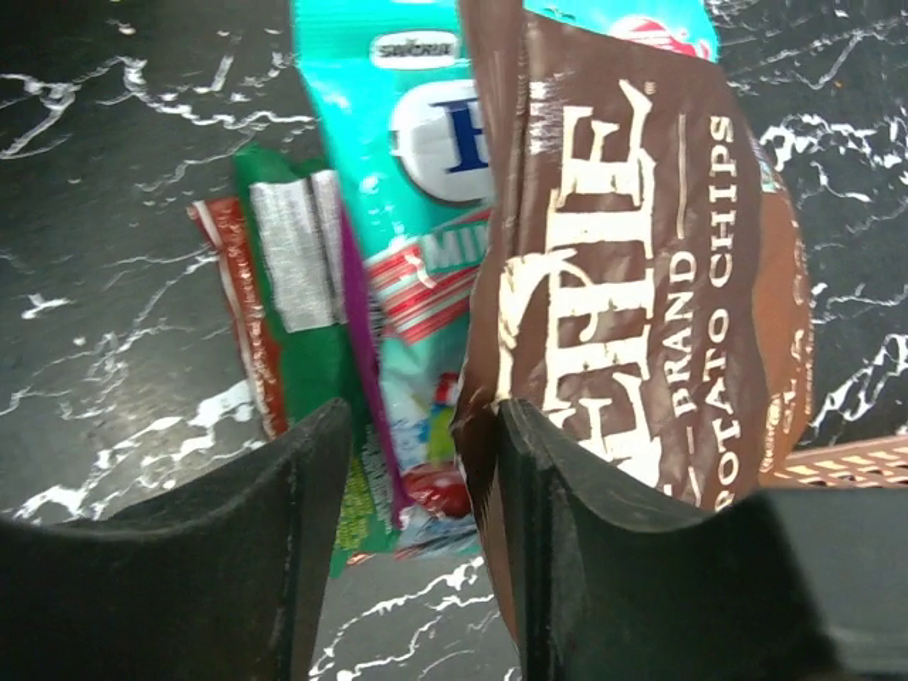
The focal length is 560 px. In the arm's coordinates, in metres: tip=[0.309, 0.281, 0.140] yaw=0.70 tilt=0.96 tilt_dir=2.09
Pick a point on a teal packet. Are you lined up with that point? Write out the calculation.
Teal packet: at (383, 63)
Where the gripper would land, going straight down: (423, 408)
Error right in the image: about -0.014 m
Error up in the image: about 0.086 m
Image right, in the arm's axes = (cos(yaw), sin(yaw)) = (cos(0.70), sin(0.70)) = (0.765, 0.644)
Image up, in the arm's axes = (-sin(yaw), cos(yaw)) = (-0.644, 0.765)
Move = error right * image right + error up * image up = -0.014 * (0.765, 0.644) + 0.086 * (-0.644, 0.765) = (-0.066, 0.057) m
Target = tip + move = (0.309, 0.281) + (-0.066, 0.057) = (0.243, 0.338) m
Length of the move = sqrt((-0.066)^2 + 0.057^2) = 0.087 m
Lined up (within 0.02 m)? 0.087 >= 0.02, so no
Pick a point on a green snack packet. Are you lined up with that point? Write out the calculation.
Green snack packet: at (288, 199)
Where the gripper would land, going straight down: (423, 408)
Error right in the image: about -0.038 m
Error up in the image: about 0.076 m
Image right, in the arm's axes = (cos(yaw), sin(yaw)) = (cos(0.70), sin(0.70)) = (0.765, 0.644)
Image up, in the arm's axes = (-sin(yaw), cos(yaw)) = (-0.644, 0.765)
Move = error right * image right + error up * image up = -0.038 * (0.765, 0.644) + 0.076 * (-0.644, 0.765) = (-0.078, 0.034) m
Target = tip + move = (0.309, 0.281) + (-0.078, 0.034) = (0.231, 0.315) m
Length of the move = sqrt((-0.078)^2 + 0.034^2) = 0.085 m
Lined up (within 0.02 m)? 0.085 >= 0.02, so no
